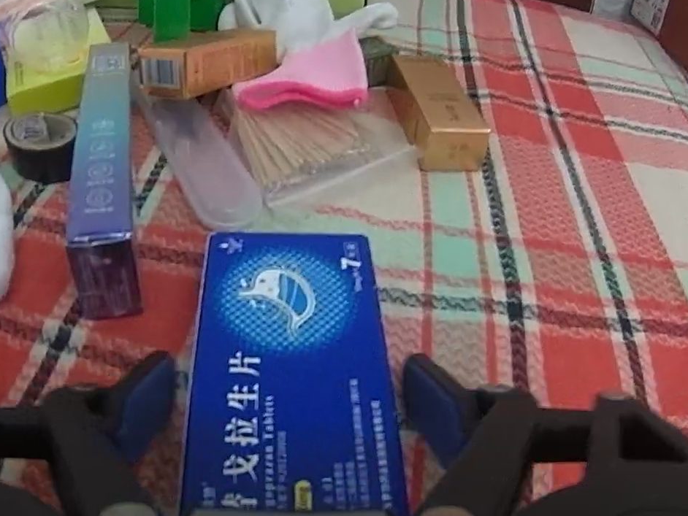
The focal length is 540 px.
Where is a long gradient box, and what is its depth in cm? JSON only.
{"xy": [101, 166], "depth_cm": 18.1}
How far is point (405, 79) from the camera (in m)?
0.27
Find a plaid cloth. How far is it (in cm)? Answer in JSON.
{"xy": [614, 232], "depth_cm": 22.3}
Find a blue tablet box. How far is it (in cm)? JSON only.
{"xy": [293, 341], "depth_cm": 13.9}
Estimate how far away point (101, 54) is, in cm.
24.4
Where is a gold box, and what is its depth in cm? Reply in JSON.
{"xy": [446, 108], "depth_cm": 24.8}
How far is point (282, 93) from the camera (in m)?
0.24
